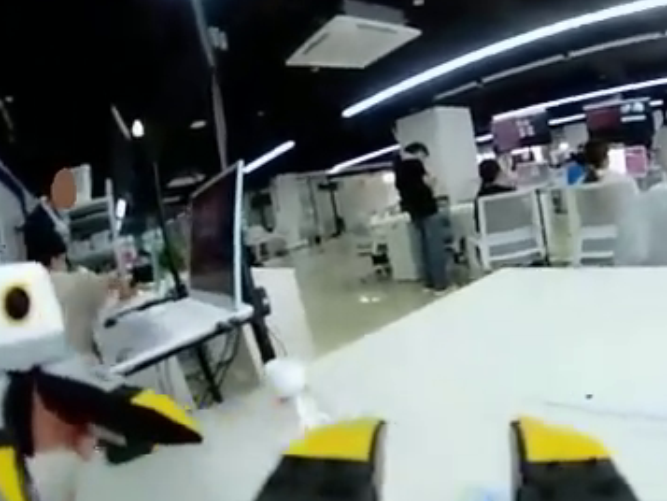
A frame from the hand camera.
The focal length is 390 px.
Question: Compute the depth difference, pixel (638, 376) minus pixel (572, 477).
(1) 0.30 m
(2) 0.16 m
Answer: 1

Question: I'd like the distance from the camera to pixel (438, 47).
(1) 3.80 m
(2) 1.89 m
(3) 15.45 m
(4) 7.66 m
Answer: 1

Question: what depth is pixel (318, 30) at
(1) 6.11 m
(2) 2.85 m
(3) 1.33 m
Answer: 2

